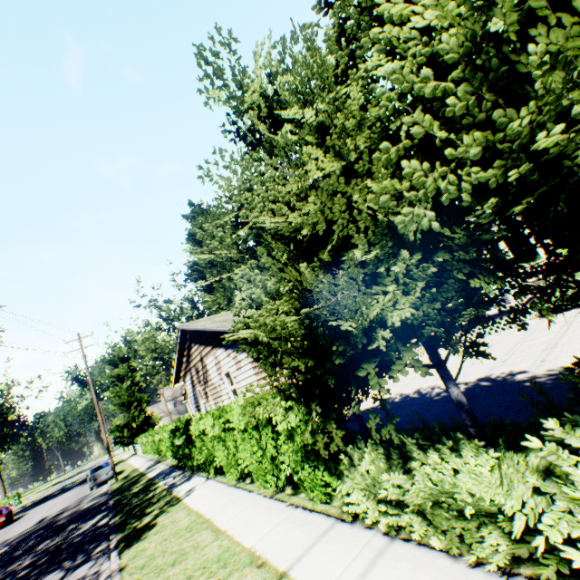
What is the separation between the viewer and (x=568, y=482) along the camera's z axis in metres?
2.69

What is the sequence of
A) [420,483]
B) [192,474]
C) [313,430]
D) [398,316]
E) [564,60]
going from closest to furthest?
1. [564,60]
2. [398,316]
3. [420,483]
4. [313,430]
5. [192,474]

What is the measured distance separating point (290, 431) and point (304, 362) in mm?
2096

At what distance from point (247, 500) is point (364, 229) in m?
7.34

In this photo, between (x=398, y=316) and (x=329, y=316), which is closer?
(x=398, y=316)

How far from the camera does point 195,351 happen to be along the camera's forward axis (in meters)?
15.5

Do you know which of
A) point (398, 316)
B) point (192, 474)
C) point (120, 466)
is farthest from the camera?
point (120, 466)

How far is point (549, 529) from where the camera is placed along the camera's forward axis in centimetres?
247

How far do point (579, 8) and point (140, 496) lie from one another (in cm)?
1787

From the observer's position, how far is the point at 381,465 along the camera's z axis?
4566 millimetres

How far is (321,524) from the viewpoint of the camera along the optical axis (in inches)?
193

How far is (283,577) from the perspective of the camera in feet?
13.3

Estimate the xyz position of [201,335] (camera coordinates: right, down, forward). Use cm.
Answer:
(-434, 225, 1423)

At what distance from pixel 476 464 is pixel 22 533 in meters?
27.6

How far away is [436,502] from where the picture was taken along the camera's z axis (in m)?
3.81

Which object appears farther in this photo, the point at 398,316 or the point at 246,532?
the point at 246,532

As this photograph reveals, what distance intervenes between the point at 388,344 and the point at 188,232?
84.1 ft

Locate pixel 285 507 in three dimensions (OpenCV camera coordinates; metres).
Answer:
(-0.08, 4.52, 6.02)

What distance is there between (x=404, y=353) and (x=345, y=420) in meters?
3.46

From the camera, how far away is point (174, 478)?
541 inches

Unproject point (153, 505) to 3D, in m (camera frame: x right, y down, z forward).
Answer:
(-5.03, 7.94, 10.70)

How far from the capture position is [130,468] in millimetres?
26031

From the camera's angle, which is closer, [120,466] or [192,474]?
[192,474]
